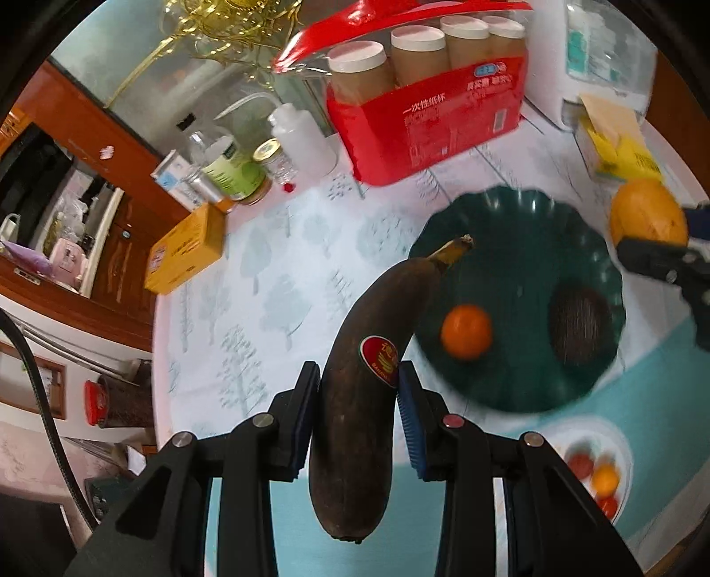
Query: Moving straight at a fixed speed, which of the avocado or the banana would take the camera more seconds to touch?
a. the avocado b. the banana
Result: a
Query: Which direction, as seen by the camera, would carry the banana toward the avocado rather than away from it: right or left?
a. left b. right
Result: b
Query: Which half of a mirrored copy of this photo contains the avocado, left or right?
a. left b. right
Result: a
